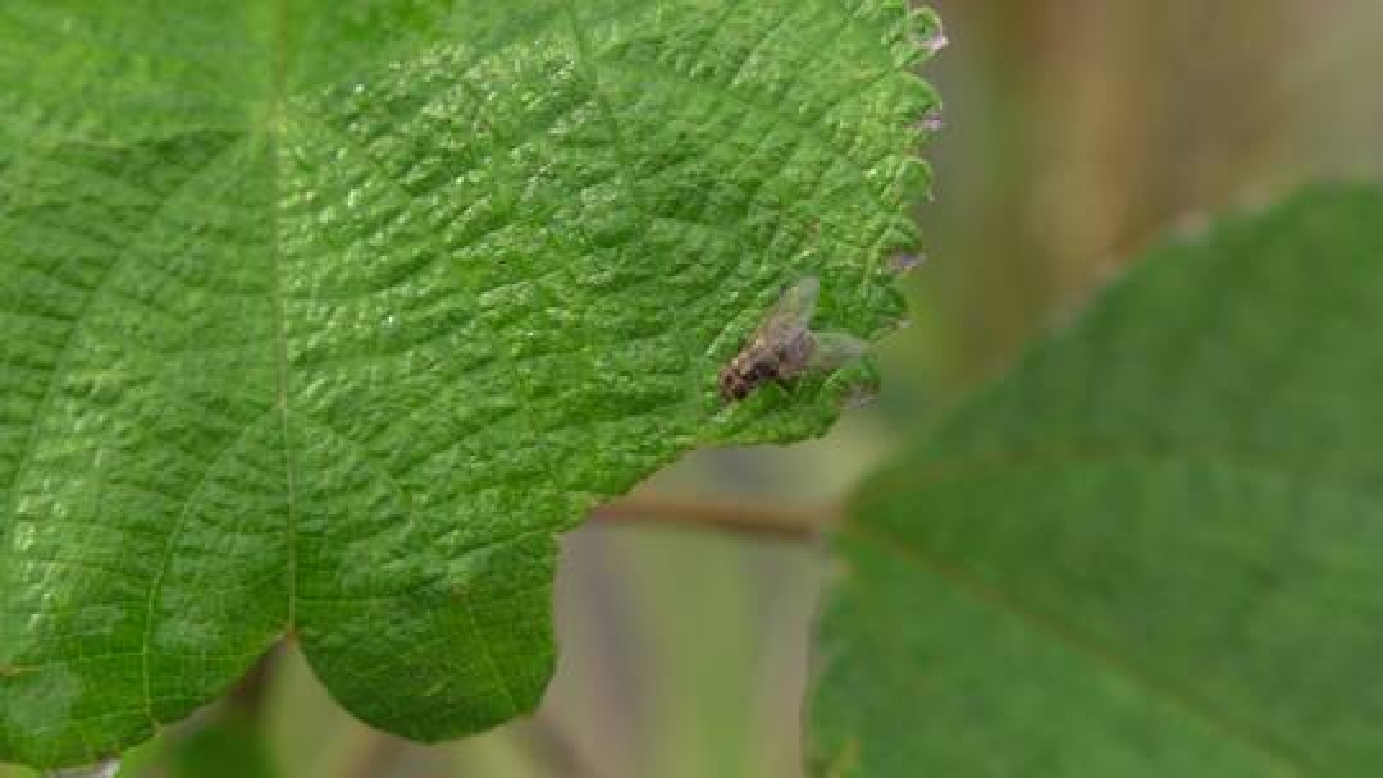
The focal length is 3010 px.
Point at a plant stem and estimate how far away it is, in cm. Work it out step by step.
Position in the image: (720, 515)
Edge pixels: (595, 510), (833, 523)
Size in the image = sqrt((833 - 595)**2 + (523 - 510)**2) = 238 px
Actual size ~ 1.6 cm
Distance from the camera = focal length * actual size / size in the image = 3010 * 1.6 / 238 = 20.2 cm
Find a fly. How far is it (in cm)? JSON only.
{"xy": [787, 346], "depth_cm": 14.4}
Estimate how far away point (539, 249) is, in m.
0.148
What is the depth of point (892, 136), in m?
0.149
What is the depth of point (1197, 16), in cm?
25.6
